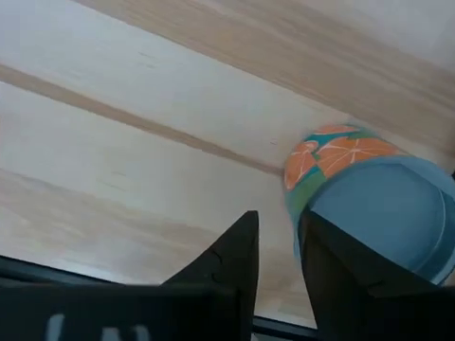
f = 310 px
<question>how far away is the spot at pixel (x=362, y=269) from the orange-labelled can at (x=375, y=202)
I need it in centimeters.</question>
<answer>6</answer>
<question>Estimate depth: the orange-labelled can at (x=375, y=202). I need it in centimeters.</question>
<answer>11</answer>
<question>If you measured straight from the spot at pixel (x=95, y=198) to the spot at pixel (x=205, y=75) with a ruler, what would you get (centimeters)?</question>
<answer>9</answer>
